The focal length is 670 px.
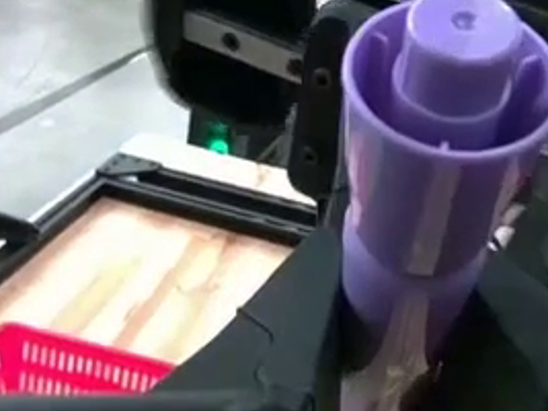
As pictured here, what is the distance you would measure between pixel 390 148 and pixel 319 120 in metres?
0.11

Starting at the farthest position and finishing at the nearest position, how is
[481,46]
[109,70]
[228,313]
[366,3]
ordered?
[109,70]
[228,313]
[366,3]
[481,46]

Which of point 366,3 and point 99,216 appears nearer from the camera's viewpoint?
point 366,3

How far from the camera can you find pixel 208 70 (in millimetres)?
196

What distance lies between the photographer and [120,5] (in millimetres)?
4927

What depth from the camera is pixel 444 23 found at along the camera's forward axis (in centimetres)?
5.1

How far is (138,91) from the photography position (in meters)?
3.52

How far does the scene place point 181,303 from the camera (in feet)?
2.16

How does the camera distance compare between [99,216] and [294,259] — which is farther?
[99,216]

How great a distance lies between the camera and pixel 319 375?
0.213 feet

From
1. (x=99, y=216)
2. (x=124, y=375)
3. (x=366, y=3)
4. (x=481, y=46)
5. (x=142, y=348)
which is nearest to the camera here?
(x=481, y=46)

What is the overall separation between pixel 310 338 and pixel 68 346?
0.47 meters

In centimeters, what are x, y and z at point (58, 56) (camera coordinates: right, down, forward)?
(-119.5, -83.6, 378.0)

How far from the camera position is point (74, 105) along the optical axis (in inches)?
126.76

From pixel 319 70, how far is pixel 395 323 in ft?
0.29

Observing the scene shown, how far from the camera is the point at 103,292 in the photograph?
0.66 meters

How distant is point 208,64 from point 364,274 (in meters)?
0.14

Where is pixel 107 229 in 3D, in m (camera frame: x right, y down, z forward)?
(-0.180, 0.024, 0.753)

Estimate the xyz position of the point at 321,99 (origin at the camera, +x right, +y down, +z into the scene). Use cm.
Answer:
(1.2, -2.6, 16.0)

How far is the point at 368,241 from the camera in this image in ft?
0.22

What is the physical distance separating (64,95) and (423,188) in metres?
3.44

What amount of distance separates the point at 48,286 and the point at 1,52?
11.266 feet

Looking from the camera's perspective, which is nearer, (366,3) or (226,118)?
(366,3)
